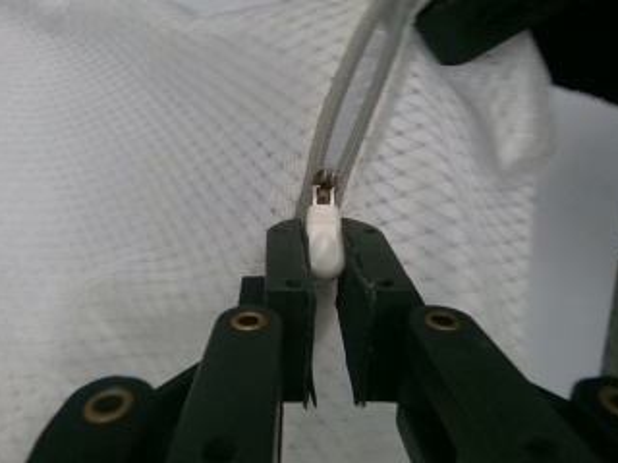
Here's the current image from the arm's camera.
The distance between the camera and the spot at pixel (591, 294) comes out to 184 mm.
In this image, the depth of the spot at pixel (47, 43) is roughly 251 mm.
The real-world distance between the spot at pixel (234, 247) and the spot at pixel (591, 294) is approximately 151 mm.
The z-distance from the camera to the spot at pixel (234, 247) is 169 mm.
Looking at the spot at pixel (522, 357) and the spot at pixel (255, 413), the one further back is the spot at pixel (522, 357).
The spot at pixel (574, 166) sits 228 mm from the camera.
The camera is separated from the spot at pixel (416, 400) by 69 mm.
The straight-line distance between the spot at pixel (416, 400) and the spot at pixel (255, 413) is 30 mm.
